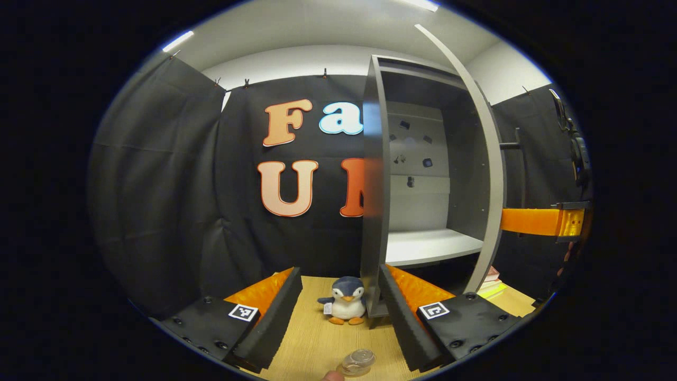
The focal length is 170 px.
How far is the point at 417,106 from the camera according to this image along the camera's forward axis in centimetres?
63.3

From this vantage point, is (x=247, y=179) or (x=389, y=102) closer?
(x=389, y=102)

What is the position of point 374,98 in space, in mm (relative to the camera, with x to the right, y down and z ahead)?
(107, -300, 398)

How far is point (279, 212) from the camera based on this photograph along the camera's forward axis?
0.828 meters

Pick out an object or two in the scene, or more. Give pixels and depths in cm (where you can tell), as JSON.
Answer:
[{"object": "table", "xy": [312, 338]}, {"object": "grey cabinet", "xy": [375, 211]}, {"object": "clear bottle", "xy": [357, 362]}, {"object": "plush penguin", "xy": [346, 306], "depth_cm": 43.5}]

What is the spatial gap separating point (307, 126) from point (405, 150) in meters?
0.526

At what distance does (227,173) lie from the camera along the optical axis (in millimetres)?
806

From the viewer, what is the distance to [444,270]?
0.524 metres

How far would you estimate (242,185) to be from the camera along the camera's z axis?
0.849 metres

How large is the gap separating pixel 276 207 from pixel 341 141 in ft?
1.676

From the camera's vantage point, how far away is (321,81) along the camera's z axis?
0.864 metres

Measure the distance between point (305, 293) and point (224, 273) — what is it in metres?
0.507

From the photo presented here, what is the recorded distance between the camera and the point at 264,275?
898mm

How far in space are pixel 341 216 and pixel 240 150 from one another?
28.22 inches

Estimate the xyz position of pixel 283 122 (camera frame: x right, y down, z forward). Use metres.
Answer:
(-0.299, -0.443, 0.839)

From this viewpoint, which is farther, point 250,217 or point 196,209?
point 250,217

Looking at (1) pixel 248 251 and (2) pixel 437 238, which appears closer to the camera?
(2) pixel 437 238

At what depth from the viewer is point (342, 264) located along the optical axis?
816 mm
